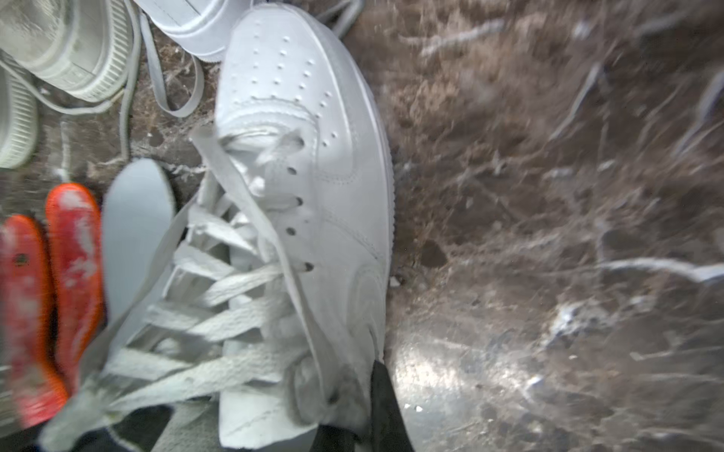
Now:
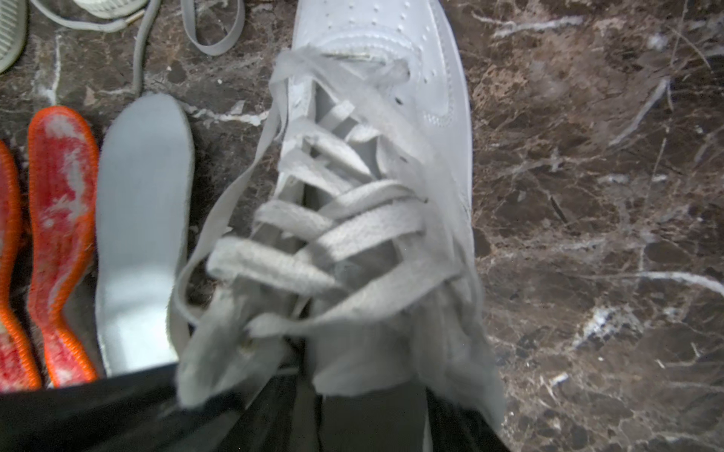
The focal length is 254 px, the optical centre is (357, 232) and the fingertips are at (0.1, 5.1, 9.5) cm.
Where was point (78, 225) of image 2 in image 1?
[91, 282]
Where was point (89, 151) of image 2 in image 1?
[95, 217]
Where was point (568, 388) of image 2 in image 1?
[543, 389]
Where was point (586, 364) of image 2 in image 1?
[558, 363]
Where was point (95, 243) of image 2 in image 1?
[104, 297]
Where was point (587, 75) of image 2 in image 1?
[517, 74]
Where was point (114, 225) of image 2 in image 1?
[118, 279]
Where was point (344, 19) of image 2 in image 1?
[247, 94]
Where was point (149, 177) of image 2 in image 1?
[141, 233]
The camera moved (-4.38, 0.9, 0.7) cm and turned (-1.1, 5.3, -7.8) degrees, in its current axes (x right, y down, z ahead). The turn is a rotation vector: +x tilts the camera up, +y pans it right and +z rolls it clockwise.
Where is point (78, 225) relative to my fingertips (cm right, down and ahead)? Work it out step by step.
In image 1: (91, 282)
Lens distortion: small
With the camera's turn undone = (91, 282) rotated by (1.1, -5.3, 7.8) degrees = (32, 240)
Parallax in x = 32 − 78 = -46 px
Pixels from centre = 32 − 357 = -325 px
Depth = (focal length × move right − pixels from centre × move ahead) ÷ parallax = (254 × (-4.38) − (-325) × 0.7) ÷ (-46) = (-1112.52 − (-227.5)) ÷ (-46) = -885.02 ÷ (-46) = 19.2 cm
Right of the camera = (x − centre x) × depth ÷ focal length = (78 − 357) × 19.2 ÷ 254 = -21.1 cm
Down from the camera = (y − centre y) × depth ÷ focal length = (225 − 232) × 19.2 ÷ 254 = -0.5 cm
From the fingertips = (right, down, depth) − fingertips = (-21.1, -0.5, 19.2) − (0.1, 5.1, 9.5) = (-21.2, -5.6, 9.7) cm
Is that point where the fingertips would close? no
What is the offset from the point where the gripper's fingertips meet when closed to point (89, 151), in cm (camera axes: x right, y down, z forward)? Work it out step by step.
In image 1: (95, 217)
Lens distortion: small
With the camera's turn undone = (95, 217) rotated by (1.1, -5.3, 7.8) degrees = (46, 169)
Parallax in x = 46 − 89 = -43 px
Pixels from centre = 46 − 357 = -311 px
Depth = (focal length × move right − pixels from centre × move ahead) ÷ parallax = (254 × (-4.38) − (-311) × 0.7) ÷ (-43) = (-1112.52 − (-217.7)) ÷ (-43) = -894.82 ÷ (-43) = 20.8 cm
Right of the camera ≈ -22.0 cm
Down from the camera ≈ -6.1 cm
From the fingertips = (right, down, depth) − fingertips = (-22.0, -6.1, 20.8) − (0.1, 5.1, 9.5) = (-22.1, -11.2, 11.3) cm
Is that point where the fingertips would close? no
